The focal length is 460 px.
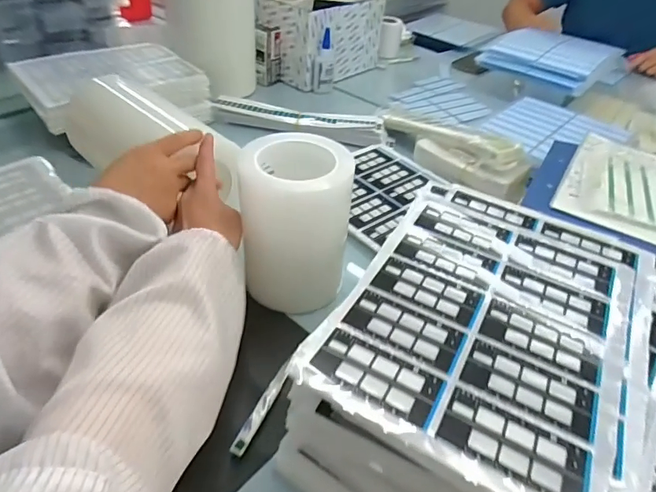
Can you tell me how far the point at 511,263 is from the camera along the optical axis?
424 mm

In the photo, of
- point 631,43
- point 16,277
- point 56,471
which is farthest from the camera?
point 631,43

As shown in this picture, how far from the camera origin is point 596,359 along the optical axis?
0.346 meters

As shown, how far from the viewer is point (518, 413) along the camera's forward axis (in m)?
0.307

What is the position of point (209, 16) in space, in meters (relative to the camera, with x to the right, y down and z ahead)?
(-0.203, -0.394, 0.788)

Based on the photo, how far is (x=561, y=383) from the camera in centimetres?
32.8

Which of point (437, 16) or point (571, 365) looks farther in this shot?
point (437, 16)

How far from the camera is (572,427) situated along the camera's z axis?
11.86 inches

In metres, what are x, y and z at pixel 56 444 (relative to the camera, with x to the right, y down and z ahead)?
(-0.147, 0.107, 0.248)

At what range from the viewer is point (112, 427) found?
274 mm

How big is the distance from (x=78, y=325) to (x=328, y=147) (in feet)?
0.901

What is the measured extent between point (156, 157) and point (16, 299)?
0.188 metres

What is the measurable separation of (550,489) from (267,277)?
1.050 ft

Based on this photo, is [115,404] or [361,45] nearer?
[115,404]

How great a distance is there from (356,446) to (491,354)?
121 mm

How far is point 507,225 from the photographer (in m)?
0.463

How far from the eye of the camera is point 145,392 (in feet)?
0.993

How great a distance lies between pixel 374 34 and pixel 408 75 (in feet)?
0.515

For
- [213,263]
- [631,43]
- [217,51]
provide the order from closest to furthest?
[213,263] → [217,51] → [631,43]

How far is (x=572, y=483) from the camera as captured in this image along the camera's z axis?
272mm

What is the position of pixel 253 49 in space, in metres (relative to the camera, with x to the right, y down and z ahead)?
(-0.149, -0.394, 0.917)

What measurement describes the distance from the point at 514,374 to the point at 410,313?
0.087m

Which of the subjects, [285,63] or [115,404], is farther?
[285,63]
